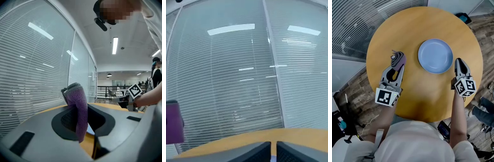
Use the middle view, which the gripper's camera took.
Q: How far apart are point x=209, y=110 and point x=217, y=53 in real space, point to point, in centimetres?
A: 49.0 centimetres
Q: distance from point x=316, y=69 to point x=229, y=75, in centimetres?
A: 83.2 centimetres
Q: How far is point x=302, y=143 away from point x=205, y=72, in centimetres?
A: 87.3 centimetres
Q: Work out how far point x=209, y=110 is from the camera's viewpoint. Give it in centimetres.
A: 71.6 centimetres
